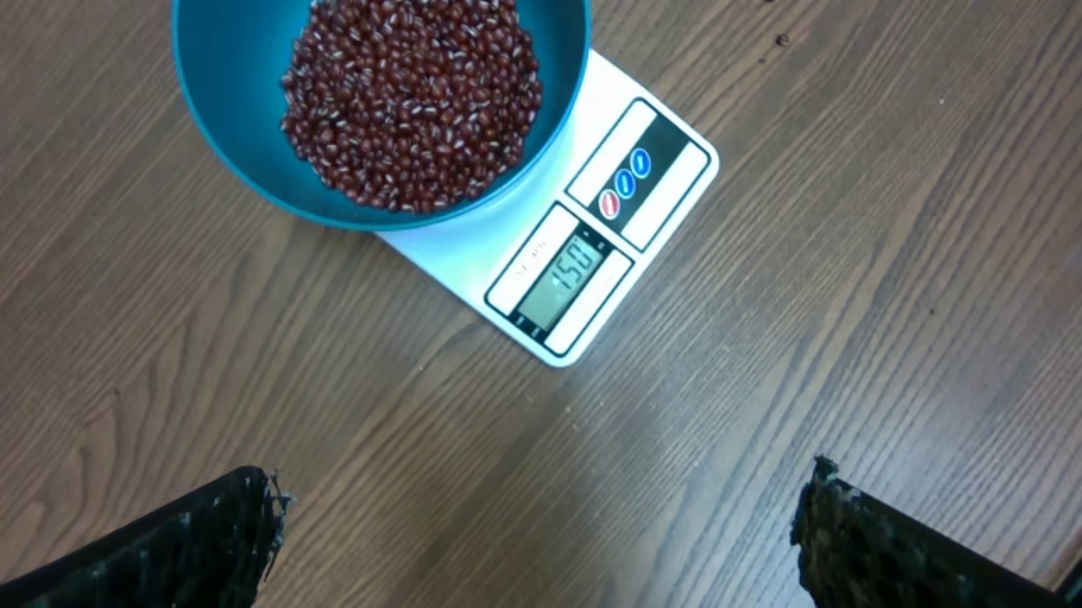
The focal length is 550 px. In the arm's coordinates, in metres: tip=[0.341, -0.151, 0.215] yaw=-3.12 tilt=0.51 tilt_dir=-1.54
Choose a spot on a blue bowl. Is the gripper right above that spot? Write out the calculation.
Blue bowl: pixel (234, 34)
Spot straight below the gripper: (543, 384)
Offset right in the picture ~ -0.141 m
Offset up in the picture ~ 0.163 m
Picture right, in the arm's axes = (cos(yaw), sin(yaw)) = (cos(-3.12), sin(-3.12)) = (-1.000, -0.022)
Picture up, in the arm's axes = (-sin(yaw), cos(yaw)) = (0.022, -1.000)
Move = offset right * picture right + offset up * picture up = -0.141 * (-1.000, -0.022) + 0.163 * (0.022, -1.000) = (0.145, -0.160) m
New position = tip + move = (0.341, -0.151) + (0.145, -0.160) = (0.486, -0.311) m
Length of the move = sqrt(0.145**2 + (-0.160)**2) = 0.216 m
Lined up (within 0.02 m)? 0.216 >= 0.02, so no
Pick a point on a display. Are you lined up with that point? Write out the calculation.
Display: pixel (568, 272)
Spot straight below the gripper: (543, 384)
Offset right in the picture ~ 0.013 m
Offset up in the picture ~ 0.063 m
Picture right, in the arm's axes = (cos(yaw), sin(yaw)) = (cos(-3.12), sin(-3.12)) = (-1.000, -0.022)
Picture up, in the arm's axes = (-sin(yaw), cos(yaw)) = (0.022, -1.000)
Move = offset right * picture right + offset up * picture up = 0.013 * (-1.000, -0.022) + 0.063 * (0.022, -1.000) = (-0.012, -0.063) m
New position = tip + move = (0.341, -0.151) + (-0.012, -0.063) = (0.329, -0.214) m
Length of the move = sqrt((-0.012)**2 + (-0.063)**2) = 0.064 m
Lined up (within 0.02 m)? 0.064 >= 0.02, so no
